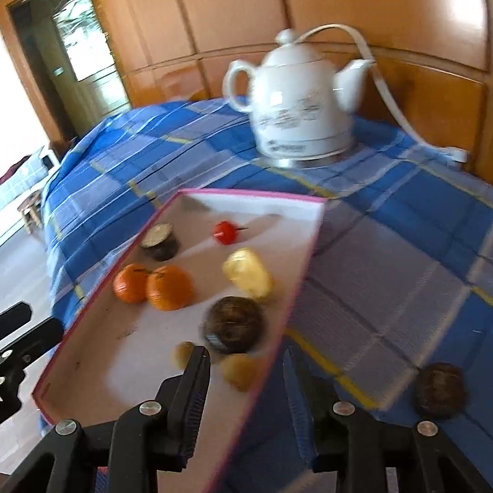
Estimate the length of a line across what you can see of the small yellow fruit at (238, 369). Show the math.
Physical size ≈ 2.3 cm
Edge pixels: (229, 383), (249, 356)
Size in pixels = sqrt((249 - 229)^2 + (383 - 356)^2) = 34 px
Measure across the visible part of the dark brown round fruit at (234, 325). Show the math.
Physical size ≈ 4.6 cm
Edge pixels: (203, 325), (264, 325)
Size in pixels = 264 - 203 = 61 px
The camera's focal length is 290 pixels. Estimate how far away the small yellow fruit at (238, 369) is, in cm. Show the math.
Distance = focal length * physical size / size in pixels = 290 * 2.3 / 34 = 19.6 cm
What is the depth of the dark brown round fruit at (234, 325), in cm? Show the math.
Distance = focal length * physical size / size in pixels = 290 * 4.6 / 61 = 21.9 cm
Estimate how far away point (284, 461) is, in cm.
16.3
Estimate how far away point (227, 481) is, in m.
0.160
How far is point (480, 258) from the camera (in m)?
0.227
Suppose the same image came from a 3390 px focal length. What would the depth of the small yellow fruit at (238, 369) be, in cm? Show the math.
Distance = focal length * physical size / size in pixels = 3390 * 2.3 / 34 = 229.3 cm
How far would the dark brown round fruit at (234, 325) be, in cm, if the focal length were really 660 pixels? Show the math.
Distance = focal length * physical size / size in pixels = 660 * 4.6 / 61 = 49.8 cm
